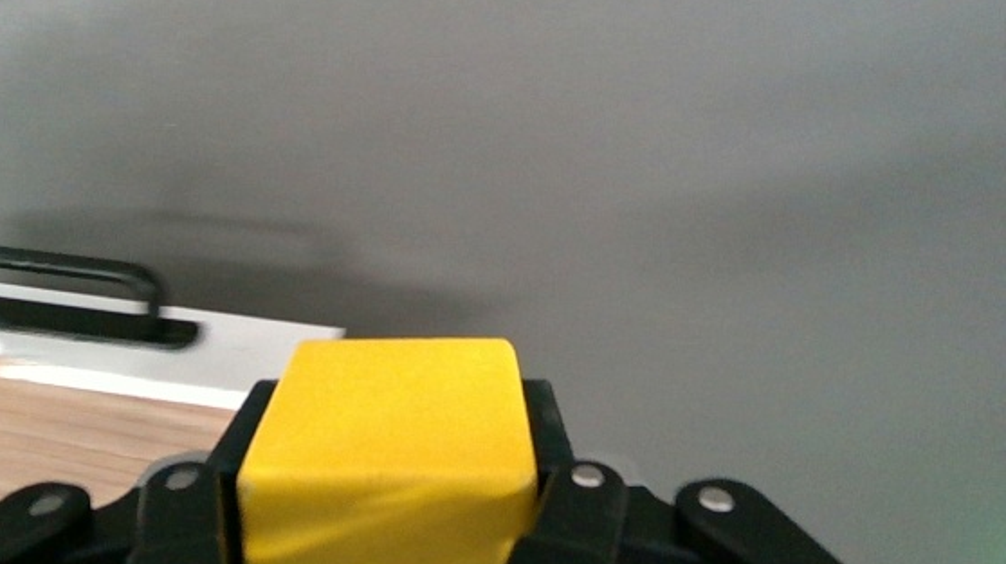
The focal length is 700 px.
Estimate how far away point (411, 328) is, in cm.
48.7
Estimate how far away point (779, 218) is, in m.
0.459
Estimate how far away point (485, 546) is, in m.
0.110
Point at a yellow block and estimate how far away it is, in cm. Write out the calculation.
Pixel: (386, 482)
Edge pixels: (240, 473), (534, 473)
Size in the image = 534 − 240 = 294 px
True size ≈ 4.7 cm
Distance = focal length × true size / size in the image = 700 × 4.7 / 294 = 11.2 cm
